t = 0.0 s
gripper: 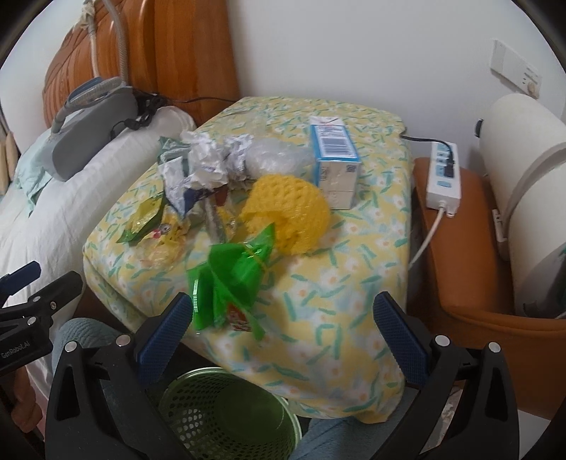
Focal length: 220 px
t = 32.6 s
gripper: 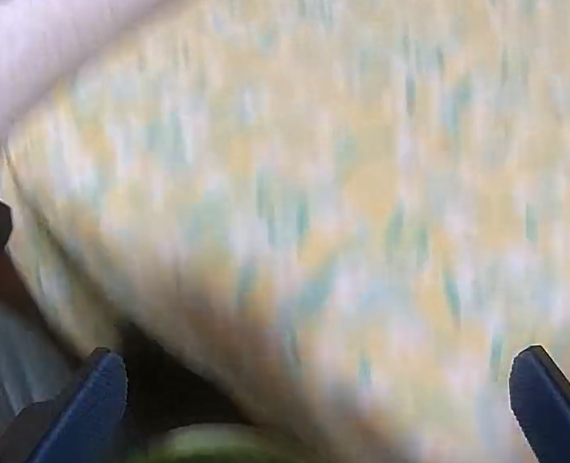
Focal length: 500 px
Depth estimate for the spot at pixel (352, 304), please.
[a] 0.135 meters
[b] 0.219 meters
[b]
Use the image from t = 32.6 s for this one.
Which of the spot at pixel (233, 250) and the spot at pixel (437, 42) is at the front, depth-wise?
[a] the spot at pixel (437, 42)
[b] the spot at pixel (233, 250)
[b]
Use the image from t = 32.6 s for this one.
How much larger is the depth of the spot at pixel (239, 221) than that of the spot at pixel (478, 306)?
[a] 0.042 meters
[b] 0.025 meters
[a]
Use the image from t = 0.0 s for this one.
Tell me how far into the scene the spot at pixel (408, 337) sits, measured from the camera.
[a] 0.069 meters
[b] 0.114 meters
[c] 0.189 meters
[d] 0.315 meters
[a]
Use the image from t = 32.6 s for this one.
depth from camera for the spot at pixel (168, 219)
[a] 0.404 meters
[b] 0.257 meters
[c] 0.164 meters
[b]
